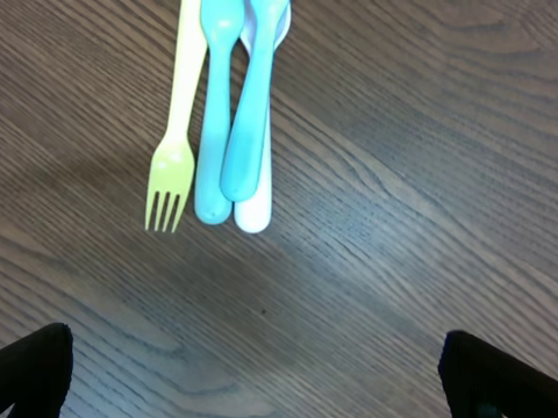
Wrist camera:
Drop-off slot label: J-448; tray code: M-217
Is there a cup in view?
No
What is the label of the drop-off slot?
The drop-off slot is labelled J-448.
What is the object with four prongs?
A fork
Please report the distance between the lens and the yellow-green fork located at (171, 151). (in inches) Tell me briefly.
Looks like 8.6 inches.
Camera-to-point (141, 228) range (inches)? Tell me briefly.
It's roughly 8.8 inches from the lens.
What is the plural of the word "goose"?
Geese
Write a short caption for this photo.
Pastel utensils on a wooden surface
